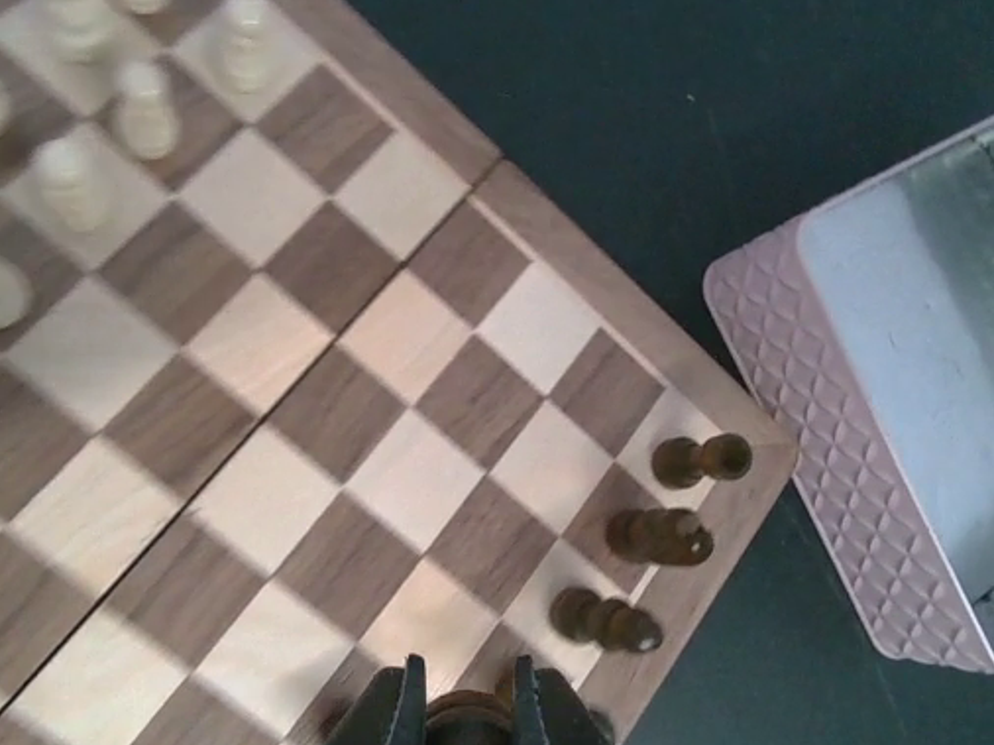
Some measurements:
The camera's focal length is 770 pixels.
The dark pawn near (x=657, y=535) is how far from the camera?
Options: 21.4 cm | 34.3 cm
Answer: 21.4 cm
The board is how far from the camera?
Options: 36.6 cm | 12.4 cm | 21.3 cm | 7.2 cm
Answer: 21.3 cm
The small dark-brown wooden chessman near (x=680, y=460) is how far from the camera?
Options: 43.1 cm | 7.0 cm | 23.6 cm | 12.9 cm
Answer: 23.6 cm
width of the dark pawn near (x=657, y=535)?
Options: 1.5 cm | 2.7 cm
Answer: 1.5 cm
